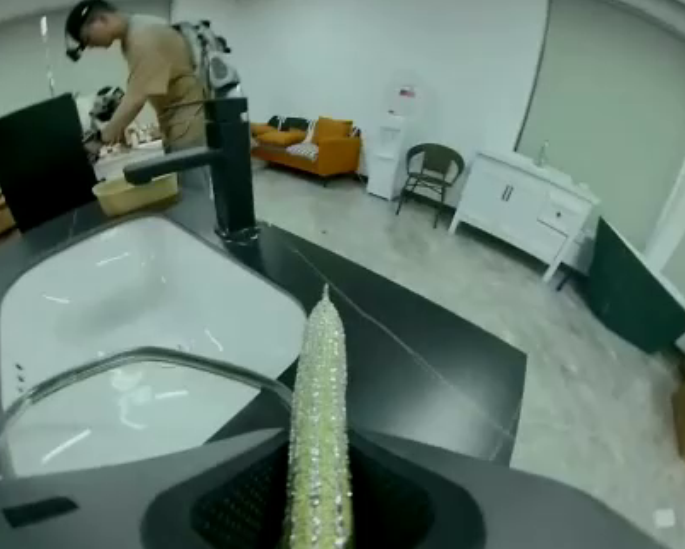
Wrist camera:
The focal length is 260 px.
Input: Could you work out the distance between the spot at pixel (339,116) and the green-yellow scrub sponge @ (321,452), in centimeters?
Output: 358.7 cm
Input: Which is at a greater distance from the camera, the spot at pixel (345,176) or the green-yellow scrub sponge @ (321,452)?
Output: The spot at pixel (345,176)
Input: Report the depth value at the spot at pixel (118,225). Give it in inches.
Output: 14.8 in
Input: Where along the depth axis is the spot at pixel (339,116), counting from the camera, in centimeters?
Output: 301.9 cm
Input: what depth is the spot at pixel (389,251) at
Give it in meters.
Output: 1.936 m
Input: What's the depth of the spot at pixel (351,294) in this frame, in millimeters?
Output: 286 mm
